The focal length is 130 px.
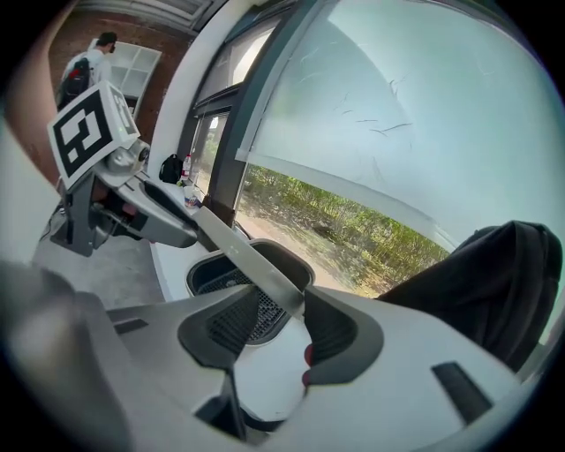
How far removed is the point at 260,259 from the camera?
115 millimetres

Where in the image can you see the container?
(267, 327)

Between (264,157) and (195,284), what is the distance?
484 millimetres

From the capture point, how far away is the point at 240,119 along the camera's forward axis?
1.440 ft

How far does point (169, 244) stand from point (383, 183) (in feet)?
1.39

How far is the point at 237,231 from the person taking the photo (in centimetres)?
47.8

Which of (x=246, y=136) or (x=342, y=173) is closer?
(x=342, y=173)

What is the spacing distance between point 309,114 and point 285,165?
0.20 meters

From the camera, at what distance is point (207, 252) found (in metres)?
0.47

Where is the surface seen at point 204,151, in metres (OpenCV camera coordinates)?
(-0.606, -0.559, 0.882)

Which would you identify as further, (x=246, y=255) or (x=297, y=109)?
(x=297, y=109)

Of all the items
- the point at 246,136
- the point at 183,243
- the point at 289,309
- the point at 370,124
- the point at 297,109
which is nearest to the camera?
the point at 289,309

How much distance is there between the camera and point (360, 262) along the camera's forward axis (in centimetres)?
40.9

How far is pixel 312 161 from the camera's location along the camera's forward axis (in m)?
0.39

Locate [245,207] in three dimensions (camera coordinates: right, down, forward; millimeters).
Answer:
(-172, -76, 619)

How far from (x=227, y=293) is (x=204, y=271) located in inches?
6.55

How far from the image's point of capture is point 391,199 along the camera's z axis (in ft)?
0.89

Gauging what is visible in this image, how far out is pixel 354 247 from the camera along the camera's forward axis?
0.38m
